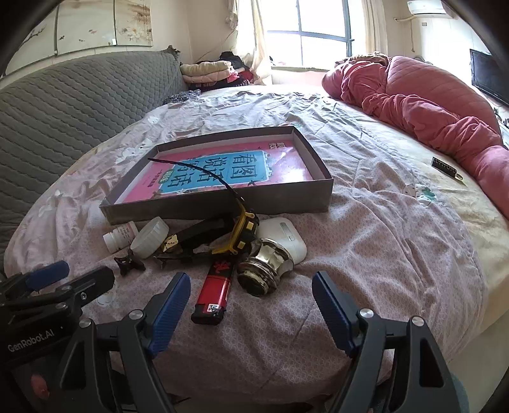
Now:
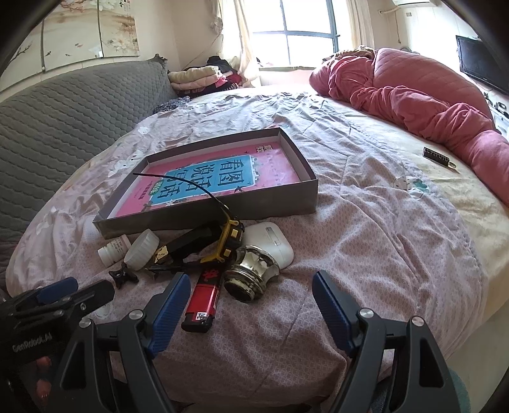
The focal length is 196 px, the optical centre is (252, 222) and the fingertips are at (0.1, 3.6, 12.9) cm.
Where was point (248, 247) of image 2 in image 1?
[264, 240]
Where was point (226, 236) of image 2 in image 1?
[241, 228]
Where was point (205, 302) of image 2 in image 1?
[216, 294]
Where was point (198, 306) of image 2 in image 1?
[209, 298]
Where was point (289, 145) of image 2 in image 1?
[302, 143]
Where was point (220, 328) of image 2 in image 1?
[231, 321]
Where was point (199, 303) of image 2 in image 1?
[210, 294]
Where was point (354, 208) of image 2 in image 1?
[366, 210]
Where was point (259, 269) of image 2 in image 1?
[275, 263]
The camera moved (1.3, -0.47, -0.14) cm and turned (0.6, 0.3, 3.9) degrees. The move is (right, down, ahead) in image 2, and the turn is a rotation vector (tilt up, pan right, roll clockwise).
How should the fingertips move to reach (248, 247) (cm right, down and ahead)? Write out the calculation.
In image 1: (264, 240)
Lens distortion: small
With the camera's turn undone = (264, 240) rotated by (-0.6, -0.3, -3.9) degrees = (264, 241)
Parallax in x = 264 − 248 = 16 px
Pixels from centre = 264 − 252 = 12 px
Depth = (focal length × move right − pixels from centre × move ahead) / parallax = (196 × 1.3 − 12 × (-0.14)) / 16 = (254.8 − (-1.68)) / 16 = 256.48 / 16 = 16.0 cm
Right of the camera = (x − centre x) × depth / focal length = (248 − 252) × 16.0 / 196 = -0.3 cm
Down from the camera = (y − centre y) × depth / focal length = (247 − 222) × 16.0 / 196 = 2.0 cm
Offset = (right, down, depth) − fingertips = (-0.3, 2.0, 16.0) − (0.1, 3.6, 12.9) = (-0.4, -1.6, 3.1) cm
Between the fingers? no
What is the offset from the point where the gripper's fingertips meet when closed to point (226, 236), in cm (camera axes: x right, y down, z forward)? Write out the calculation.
In image 1: (241, 228)
Lens distortion: small
With the camera's turn undone = (241, 228) rotated by (-0.6, -0.3, -3.9) degrees = (240, 231)
Parallax in x = 240 − 226 = 14 px
Pixels from centre = 240 − 252 = -12 px
Depth = (focal length × move right − pixels from centre × move ahead) / parallax = (196 × 1.3 − (-12) × (-0.14)) / 14 = (254.8 − 1.68) / 14 = 253.12 / 14 = 18.1 cm
Right of the camera = (x − centre x) × depth / focal length = (226 − 252) × 18.1 / 196 = -2.4 cm
Down from the camera = (y − centre y) × depth / focal length = (236 − 222) × 18.1 / 196 = 1.3 cm
Offset = (right, down, depth) − fingertips = (-2.4, 1.3, 18.1) − (0.1, 3.6, 12.9) = (-2.5, -2.3, 5.2) cm
Between the fingers? no
